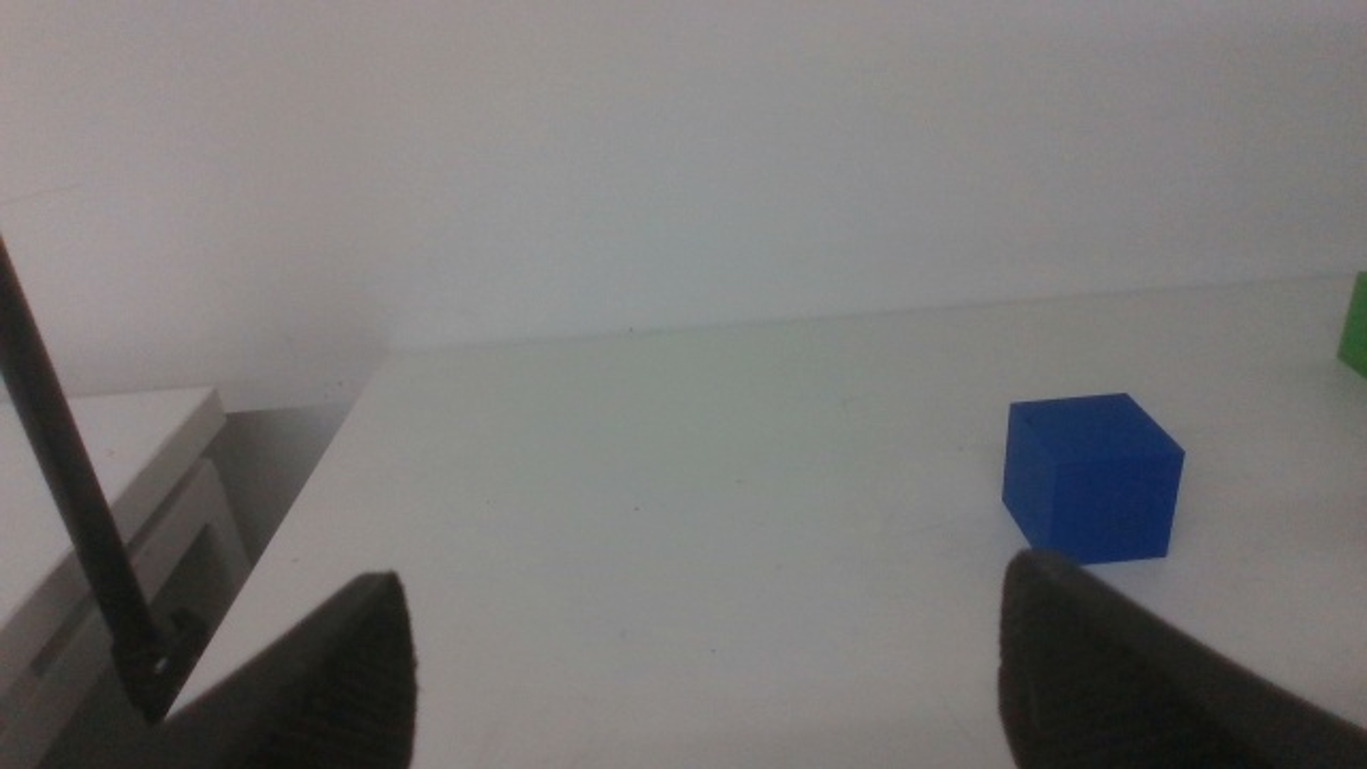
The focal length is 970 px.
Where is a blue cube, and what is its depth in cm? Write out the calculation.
Pixel: (1090, 475)
Endpoints: (1004, 472), (1181, 484)
Size in the image = √((1181 − 1004)² + (484 − 472)²) = 177 px
True size ≈ 7.0 cm
Distance = focal length × true size ÷ size in the image = 970 × 7.0 ÷ 177 = 38.4 cm
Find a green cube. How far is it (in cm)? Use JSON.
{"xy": [1357, 327], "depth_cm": 52.7}
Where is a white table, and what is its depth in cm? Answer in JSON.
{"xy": [643, 558], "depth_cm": 43.0}
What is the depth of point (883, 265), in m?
0.64
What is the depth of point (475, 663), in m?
0.38
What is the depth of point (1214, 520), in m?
0.42
